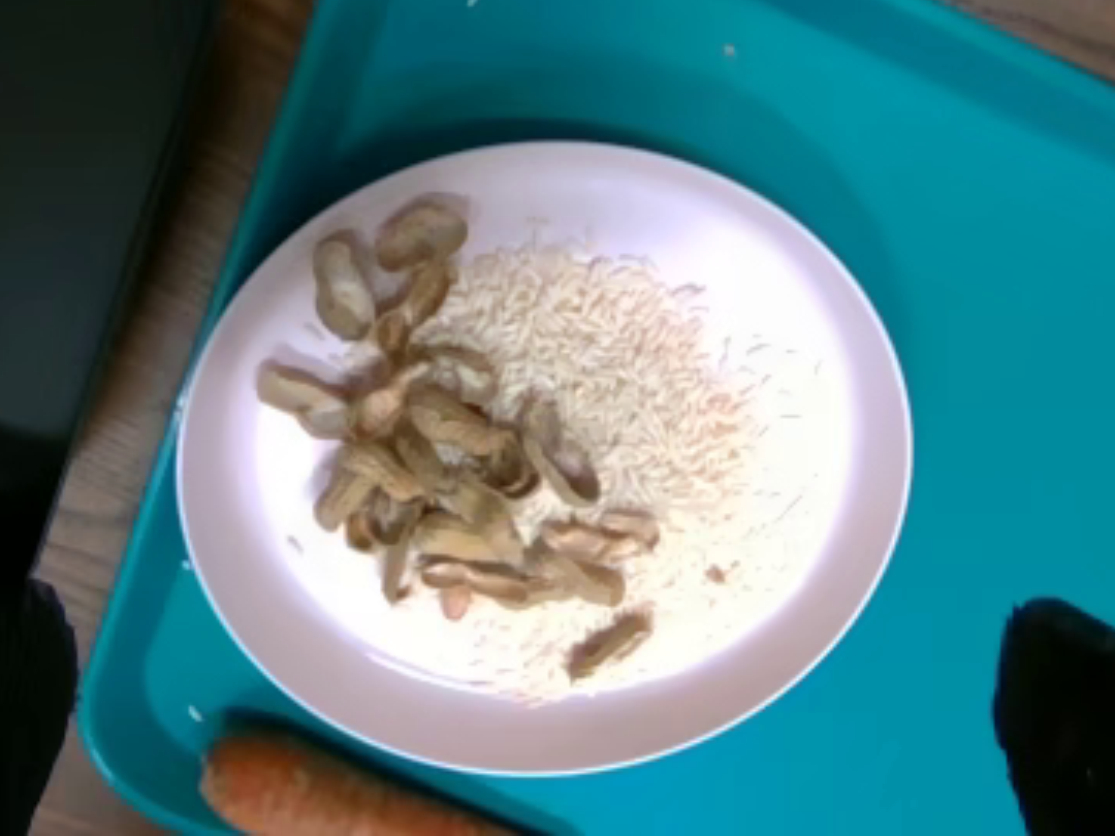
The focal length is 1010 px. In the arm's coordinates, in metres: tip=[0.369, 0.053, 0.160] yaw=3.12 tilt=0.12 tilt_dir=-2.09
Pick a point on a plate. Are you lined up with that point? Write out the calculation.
Plate: pixel (608, 199)
Spot straight below the gripper: (500, 195)
Error right in the image ≈ 0.026 m
Error up in the image ≈ -0.001 m
Image right, in the arm's axes = (cos(yaw), sin(yaw)) = (cos(3.12), sin(3.12)) = (-1.000, 0.022)
Image up, in the arm's axes = (-sin(yaw), cos(yaw)) = (-0.022, -1.000)
Move = error right × image right + error up × image up = 0.026 × (-1.000, 0.022) + (-0.001) × (-0.022, -1.000) = (-0.026, 0.002) m
Goal = tip + move = (0.369, 0.053) + (-0.026, 0.002) = (0.343, 0.055) m
Distance to move = √((-0.026)² + 0.002²) = 0.026 m
Lined up (within 0.02 m)? 0.026 ≥ 0.02, so no
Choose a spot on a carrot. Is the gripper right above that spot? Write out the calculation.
Carrot: pixel (283, 791)
Spot straight below the gripper: (500, 195)
Error right in the image ≈ -0.065 m
Error up in the image ≈ -0.178 m
Image right, in the arm's axes = (cos(yaw), sin(yaw)) = (cos(3.12), sin(3.12)) = (-1.000, 0.022)
Image up, in the arm's axes = (-sin(yaw), cos(yaw)) = (-0.022, -1.000)
Move = error right × image right + error up × image up = -0.065 × (-1.000, 0.022) + (-0.178) × (-0.022, -1.000) = (0.069, 0.177) m
Goal = tip + move = (0.369, 0.053) + (0.069, 0.177) = (0.438, 0.230) m
Distance to move = √(0.069² + 0.177²) = 0.190 m
Lined up (within 0.02 m)? 0.190 ≥ 0.02, so no
